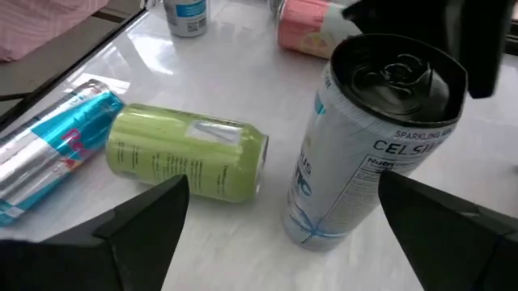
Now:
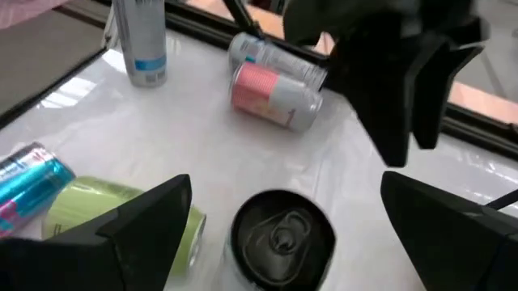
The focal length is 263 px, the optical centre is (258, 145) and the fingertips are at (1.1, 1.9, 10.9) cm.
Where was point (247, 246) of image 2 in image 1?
[356, 84]
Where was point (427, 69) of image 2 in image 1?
out of view
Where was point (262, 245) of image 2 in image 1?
[373, 81]
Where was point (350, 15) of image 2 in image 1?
out of view
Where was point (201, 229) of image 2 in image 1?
[265, 153]
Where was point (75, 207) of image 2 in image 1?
[134, 129]
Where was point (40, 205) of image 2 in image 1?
[102, 139]
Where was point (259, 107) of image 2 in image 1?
[310, 40]
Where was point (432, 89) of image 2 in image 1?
out of view
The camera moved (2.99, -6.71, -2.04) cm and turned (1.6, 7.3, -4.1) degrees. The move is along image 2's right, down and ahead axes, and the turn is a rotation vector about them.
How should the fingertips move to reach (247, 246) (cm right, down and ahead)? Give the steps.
In image 1: (356, 84)
Lens distortion: small
Corrected for the turn = (356, 84) rotated by (-1.6, -7.3, 4.1) degrees = (323, 100)
Disparity in y = 100 - 246 = -146 px
Pixels from centre = 100 - 145 = -45 px
Depth = (focal length * move down - pixels from centre * move ahead) / disparity = (263 * (-6.71) - (-45) * (-2.04)) / (-146) = (-1764.73 - 91.8) / (-146) = -1856.53 / (-146) = 12.7 cm
Right of the camera = (x - centre x) * depth / focal length = (247 - 258) * 12.7 / 263 = -0.5 cm
Down from the camera = (y - centre y) * depth / focal length = (246 - 145) * 12.7 / 263 = 4.9 cm
From the fingertips = (right, down, depth) - fingertips = (-0.5, 4.9, 12.7) - (1.1, 1.9, 10.9) = (-1.6, 3.0, 1.8) cm
Between the fingers? no
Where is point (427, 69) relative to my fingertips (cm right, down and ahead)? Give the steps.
In image 1: out of view, so can't triangulate
Estimated depth: about 19.1 cm
Right of the camera: about 12.5 cm
Down from the camera: about -5.7 cm
From the fingertips = (right, down, depth) - fingertips = (12.5, -5.7, 19.1) - (1.1, 1.9, 10.9) = (11.4, -7.6, 8.2) cm
Between the fingers? no
